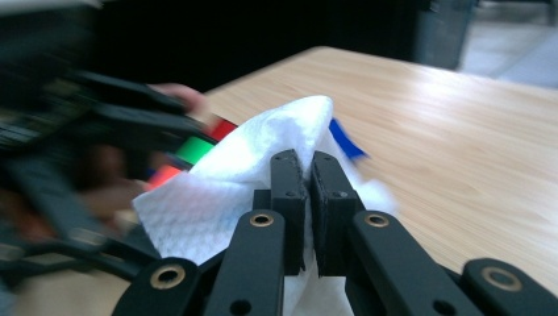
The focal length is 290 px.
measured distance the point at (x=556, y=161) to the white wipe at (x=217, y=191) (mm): 330
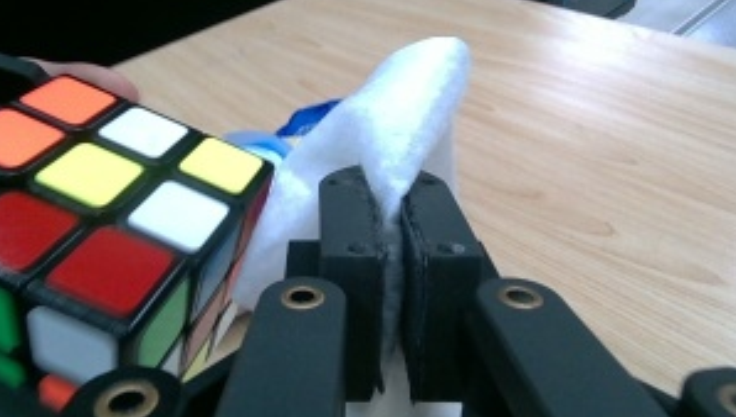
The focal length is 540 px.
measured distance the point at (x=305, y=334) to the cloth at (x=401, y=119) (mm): 60
